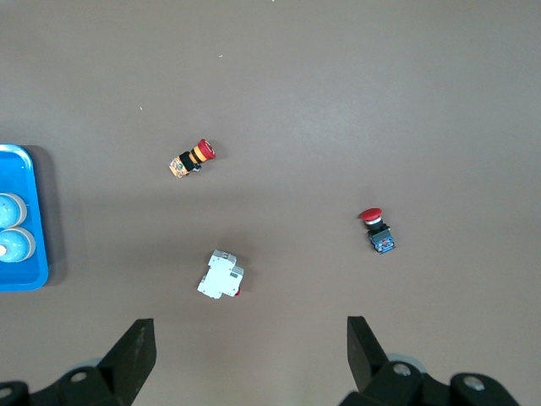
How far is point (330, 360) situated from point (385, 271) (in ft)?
0.70

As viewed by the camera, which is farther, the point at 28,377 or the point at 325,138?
the point at 28,377

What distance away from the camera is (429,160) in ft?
1.94

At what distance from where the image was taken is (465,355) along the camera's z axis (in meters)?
0.65

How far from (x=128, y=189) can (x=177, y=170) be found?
109 millimetres

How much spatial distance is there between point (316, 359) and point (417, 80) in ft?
1.84

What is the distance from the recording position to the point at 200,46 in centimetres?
55.8

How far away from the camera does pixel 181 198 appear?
1.966ft

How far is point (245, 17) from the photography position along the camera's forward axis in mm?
551

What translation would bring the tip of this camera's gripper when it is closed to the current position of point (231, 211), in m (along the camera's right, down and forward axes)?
(-0.065, -0.047, 0.440)

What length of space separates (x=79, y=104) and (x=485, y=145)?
28.77 inches

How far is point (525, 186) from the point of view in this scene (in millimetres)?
599

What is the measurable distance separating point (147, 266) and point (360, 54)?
0.55 meters

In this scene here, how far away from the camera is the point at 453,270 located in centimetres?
62.5

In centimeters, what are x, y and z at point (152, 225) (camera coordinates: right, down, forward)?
(-22.3, 3.9, 60.7)

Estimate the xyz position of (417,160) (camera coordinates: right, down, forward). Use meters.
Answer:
(0.262, -0.080, 0.591)

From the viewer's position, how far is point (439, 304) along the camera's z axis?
0.64 meters

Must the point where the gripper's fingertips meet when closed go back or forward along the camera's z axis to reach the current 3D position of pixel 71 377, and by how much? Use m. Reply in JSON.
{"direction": "back", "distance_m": 0.062}

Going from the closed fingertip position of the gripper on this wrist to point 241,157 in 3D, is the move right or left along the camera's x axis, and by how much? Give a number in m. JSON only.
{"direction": "left", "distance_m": 0.045}

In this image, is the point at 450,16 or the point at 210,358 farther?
the point at 210,358

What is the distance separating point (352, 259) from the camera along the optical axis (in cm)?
62.0

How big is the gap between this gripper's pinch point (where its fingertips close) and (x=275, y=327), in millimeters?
512

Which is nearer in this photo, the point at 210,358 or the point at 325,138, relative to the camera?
the point at 325,138

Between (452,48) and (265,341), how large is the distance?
0.64 meters

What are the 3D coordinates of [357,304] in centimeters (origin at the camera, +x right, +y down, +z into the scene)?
(16.5, 19.4, 63.5)
